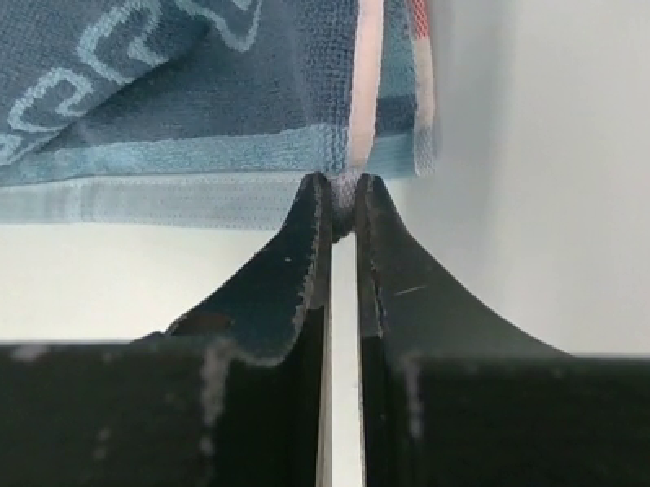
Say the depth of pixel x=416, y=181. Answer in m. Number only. 0.213
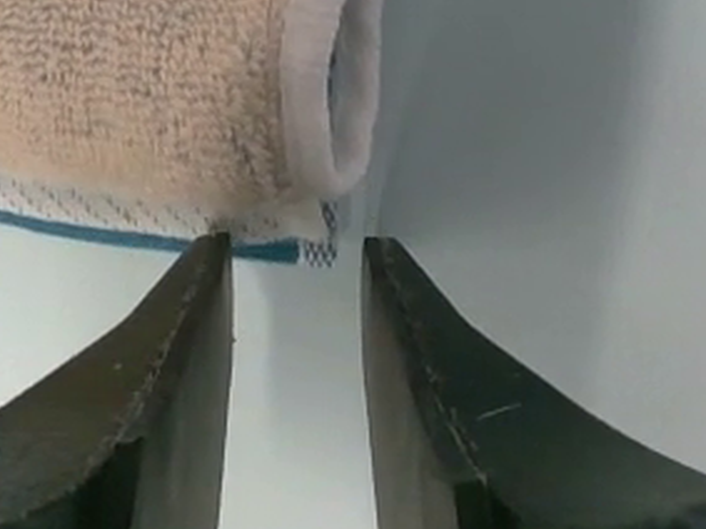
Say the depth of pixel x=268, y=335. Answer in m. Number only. 0.163
